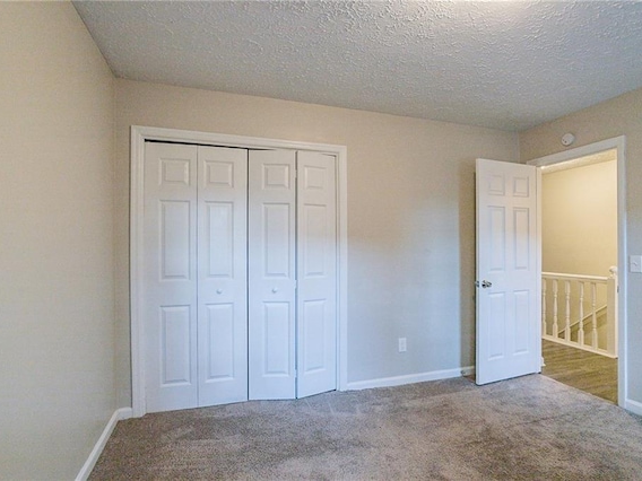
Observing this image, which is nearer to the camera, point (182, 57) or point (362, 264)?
point (182, 57)

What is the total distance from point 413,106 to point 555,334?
3.61 meters

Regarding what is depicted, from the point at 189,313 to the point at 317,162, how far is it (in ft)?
5.04

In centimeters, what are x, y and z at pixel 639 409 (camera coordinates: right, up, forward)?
(230, -122, 230)

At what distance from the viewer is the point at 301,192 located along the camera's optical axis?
2.61 meters

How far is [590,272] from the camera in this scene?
4374 mm

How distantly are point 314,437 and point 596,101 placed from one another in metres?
3.27

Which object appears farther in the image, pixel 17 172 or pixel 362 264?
pixel 362 264

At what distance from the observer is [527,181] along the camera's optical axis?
3.06 meters

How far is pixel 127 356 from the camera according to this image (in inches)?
90.2

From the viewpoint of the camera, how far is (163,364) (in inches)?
94.0

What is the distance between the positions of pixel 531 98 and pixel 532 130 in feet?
2.56

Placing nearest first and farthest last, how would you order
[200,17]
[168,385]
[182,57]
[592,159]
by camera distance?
[200,17], [182,57], [168,385], [592,159]

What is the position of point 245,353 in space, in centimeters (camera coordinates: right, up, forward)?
(-58, -89, 255)

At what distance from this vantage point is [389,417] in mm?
2295

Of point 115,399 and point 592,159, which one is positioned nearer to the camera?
point 115,399

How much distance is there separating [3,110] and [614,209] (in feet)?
18.6

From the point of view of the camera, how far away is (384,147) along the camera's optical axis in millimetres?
2859

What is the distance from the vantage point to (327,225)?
2691mm

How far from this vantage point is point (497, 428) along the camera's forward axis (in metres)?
2.13

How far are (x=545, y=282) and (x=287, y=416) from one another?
13.3 feet

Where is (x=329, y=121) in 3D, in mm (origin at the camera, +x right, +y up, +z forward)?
(73, 994, 2708)

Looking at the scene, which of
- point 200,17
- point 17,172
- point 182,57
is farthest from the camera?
point 182,57
